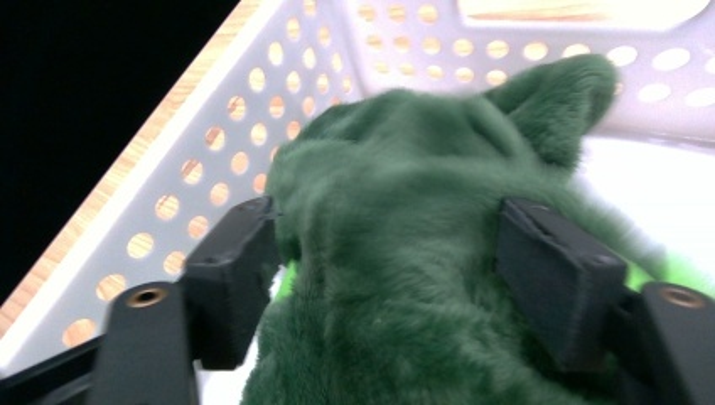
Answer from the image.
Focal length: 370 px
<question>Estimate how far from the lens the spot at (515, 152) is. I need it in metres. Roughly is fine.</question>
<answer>I'd say 0.10 m.</answer>
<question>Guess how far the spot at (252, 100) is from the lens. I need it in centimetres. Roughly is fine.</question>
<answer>The depth is 14 cm.</answer>
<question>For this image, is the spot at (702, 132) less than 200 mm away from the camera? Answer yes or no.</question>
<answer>yes</answer>
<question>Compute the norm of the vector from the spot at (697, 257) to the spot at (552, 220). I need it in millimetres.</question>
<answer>Straight line: 91 mm.</answer>
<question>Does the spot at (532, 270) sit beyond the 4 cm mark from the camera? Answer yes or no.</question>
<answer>yes</answer>
